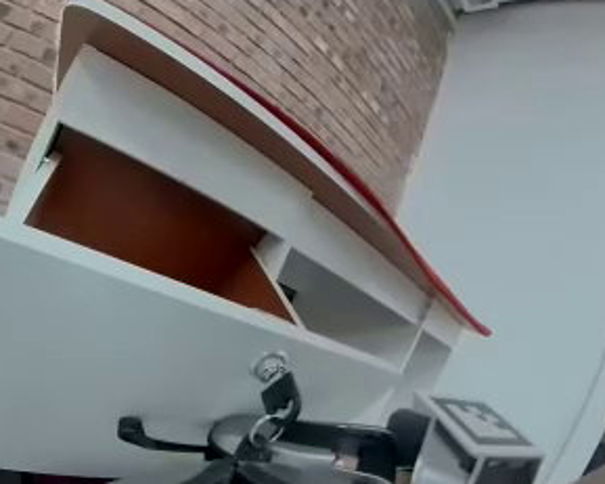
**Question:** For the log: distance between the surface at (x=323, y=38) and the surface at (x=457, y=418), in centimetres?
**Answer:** 136.6 centimetres

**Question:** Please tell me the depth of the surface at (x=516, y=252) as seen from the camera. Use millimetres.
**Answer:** 1249 millimetres

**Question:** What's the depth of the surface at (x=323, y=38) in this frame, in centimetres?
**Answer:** 119.9 centimetres

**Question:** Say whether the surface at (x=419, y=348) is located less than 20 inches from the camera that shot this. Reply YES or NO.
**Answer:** NO

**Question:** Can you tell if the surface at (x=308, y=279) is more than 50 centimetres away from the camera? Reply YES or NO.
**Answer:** YES

